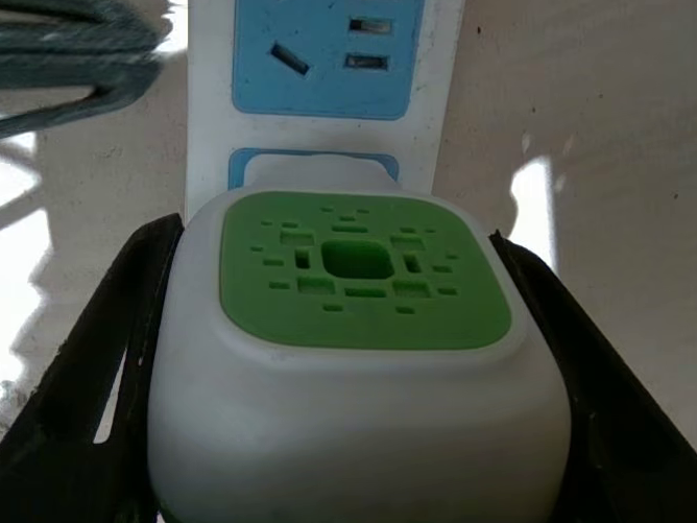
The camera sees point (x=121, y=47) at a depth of 144mm.
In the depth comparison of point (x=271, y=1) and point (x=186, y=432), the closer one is point (x=186, y=432).
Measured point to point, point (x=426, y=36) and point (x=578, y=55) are 40mm apart.
